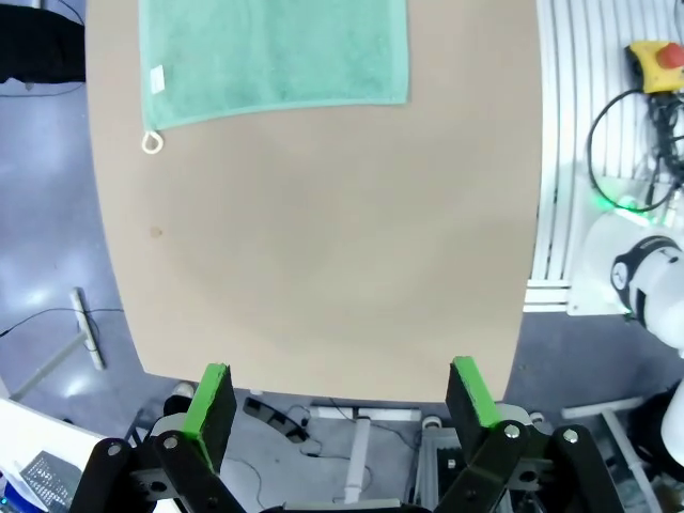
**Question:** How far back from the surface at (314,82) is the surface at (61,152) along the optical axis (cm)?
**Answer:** Depth difference is 104.2 centimetres.

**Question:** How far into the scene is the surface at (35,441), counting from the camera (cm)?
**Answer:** Around 85.6 centimetres.

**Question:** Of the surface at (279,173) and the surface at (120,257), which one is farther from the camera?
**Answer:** The surface at (120,257) sits farther back.

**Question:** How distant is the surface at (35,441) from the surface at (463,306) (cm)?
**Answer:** Approximately 128.9 centimetres.

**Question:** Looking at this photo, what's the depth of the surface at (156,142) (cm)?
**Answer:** Maybe 45.3 centimetres.

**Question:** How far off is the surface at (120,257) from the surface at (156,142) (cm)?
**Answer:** About 19.2 centimetres, straight-line.

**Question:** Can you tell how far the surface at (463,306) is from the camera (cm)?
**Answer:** I'd estimate 47.5 centimetres.

